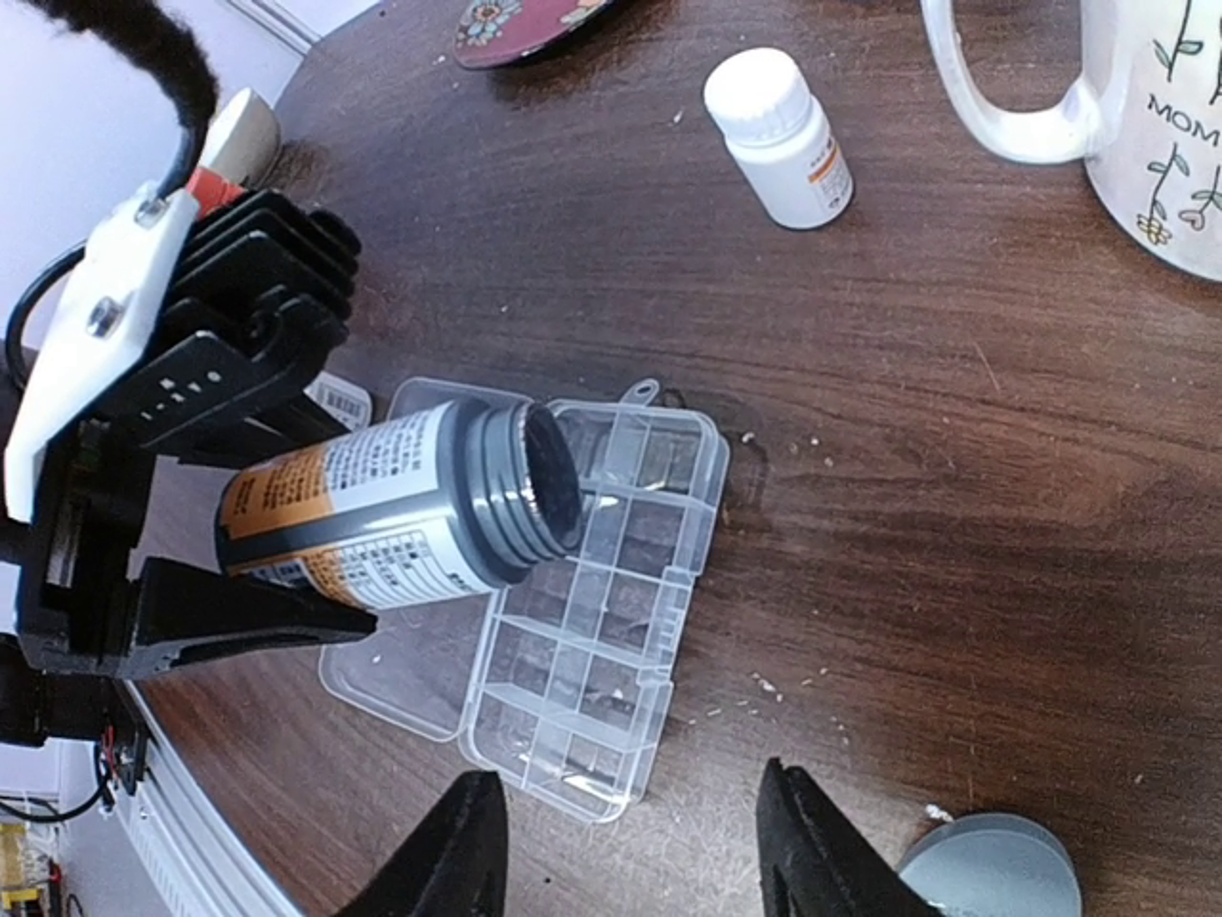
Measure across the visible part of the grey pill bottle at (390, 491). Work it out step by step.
Actual size ~ 4.7 cm
Endpoints: (370, 429), (425, 600)
Size in pixels = sqrt((425 - 370)**2 + (600 - 429)**2) = 180 px
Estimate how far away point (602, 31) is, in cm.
30.6
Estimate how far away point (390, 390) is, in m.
0.302
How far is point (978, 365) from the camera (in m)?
0.166
